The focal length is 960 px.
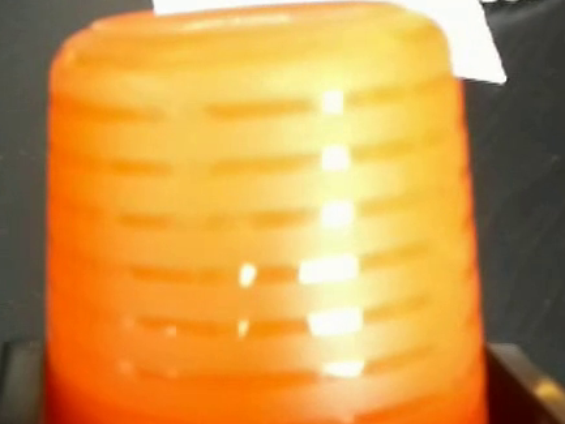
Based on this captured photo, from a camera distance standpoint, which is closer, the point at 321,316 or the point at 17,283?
the point at 321,316

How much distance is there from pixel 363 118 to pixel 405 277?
2.2cm

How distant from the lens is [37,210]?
243mm

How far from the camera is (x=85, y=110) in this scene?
5.23 inches

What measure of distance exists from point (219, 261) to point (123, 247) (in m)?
0.014

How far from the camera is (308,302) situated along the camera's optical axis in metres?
0.128

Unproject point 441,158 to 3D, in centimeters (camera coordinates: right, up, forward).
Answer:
(2.1, 0.7, 14.1)

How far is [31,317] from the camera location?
0.740ft

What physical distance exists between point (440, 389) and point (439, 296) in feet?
0.042

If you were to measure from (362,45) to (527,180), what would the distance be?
0.721 feet

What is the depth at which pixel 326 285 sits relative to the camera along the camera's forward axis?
0.129 meters

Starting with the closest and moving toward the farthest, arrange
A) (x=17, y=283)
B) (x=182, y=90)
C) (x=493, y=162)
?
1. (x=182, y=90)
2. (x=17, y=283)
3. (x=493, y=162)

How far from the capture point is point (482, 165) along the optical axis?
0.334m

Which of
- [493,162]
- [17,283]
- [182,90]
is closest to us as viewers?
[182,90]

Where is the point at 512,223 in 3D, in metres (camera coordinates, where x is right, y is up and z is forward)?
(0.070, -0.005, 0.324)

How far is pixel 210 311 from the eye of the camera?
127 millimetres

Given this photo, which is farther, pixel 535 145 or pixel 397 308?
pixel 535 145

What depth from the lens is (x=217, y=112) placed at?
12.4cm

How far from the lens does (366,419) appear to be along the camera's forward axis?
0.431 ft

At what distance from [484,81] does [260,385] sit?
251mm

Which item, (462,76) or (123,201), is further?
(462,76)

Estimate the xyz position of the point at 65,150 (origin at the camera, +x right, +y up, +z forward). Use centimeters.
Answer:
(-3.1, 0.9, 13.7)

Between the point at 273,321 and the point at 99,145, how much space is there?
0.110ft
